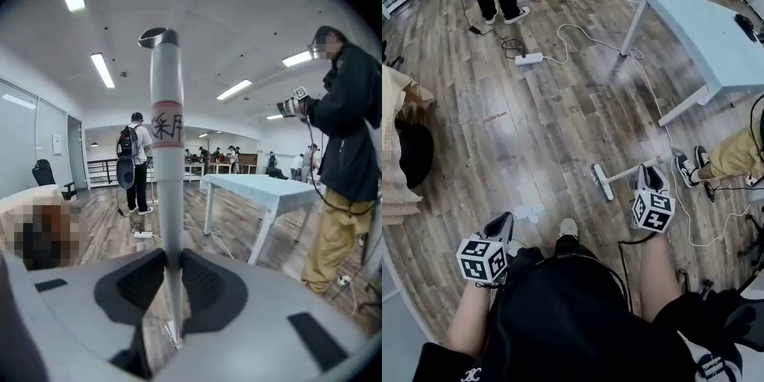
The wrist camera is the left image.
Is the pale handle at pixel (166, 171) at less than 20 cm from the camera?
yes
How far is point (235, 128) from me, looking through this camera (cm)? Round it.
approx. 464 cm
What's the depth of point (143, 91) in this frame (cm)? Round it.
approx. 284 cm
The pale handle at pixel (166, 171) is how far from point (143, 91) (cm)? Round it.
approx. 457 cm
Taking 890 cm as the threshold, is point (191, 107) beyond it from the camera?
no
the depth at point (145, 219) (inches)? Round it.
approx. 64 in
